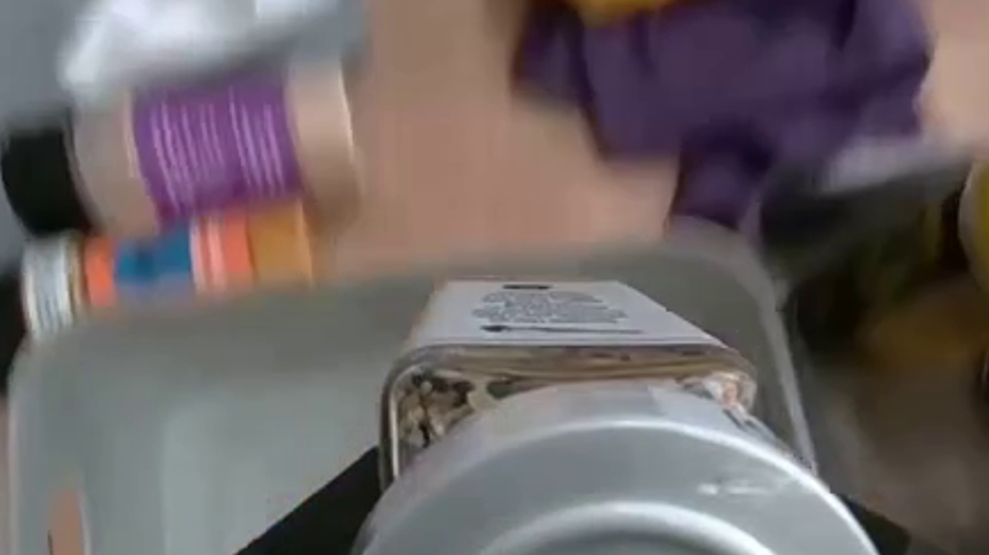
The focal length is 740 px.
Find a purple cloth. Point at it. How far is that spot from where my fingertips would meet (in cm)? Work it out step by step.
Where the fingertips would meet: pixel (548, 481), depth: about 10.9 cm
Purple cloth: pixel (769, 69), depth: about 27.0 cm
Ahead = object depth - fingertip depth = 27.0 - 10.9 = 16.1 cm
Right of the fingertips: about 9.8 cm
Down from the fingertips: about -12.4 cm
Total distance = sqrt(ahead^2 + right^2 + down^2) = sqrt(16.1^2 + 9.8^2 + (-12.4)^2) = 22.6 cm
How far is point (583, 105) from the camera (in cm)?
29.3
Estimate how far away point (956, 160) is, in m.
0.253
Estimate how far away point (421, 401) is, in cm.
7.8
